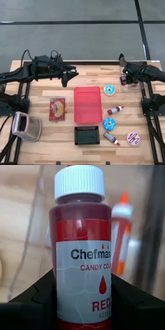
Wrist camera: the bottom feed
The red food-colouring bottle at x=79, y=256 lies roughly 0.043m from the fingertips.
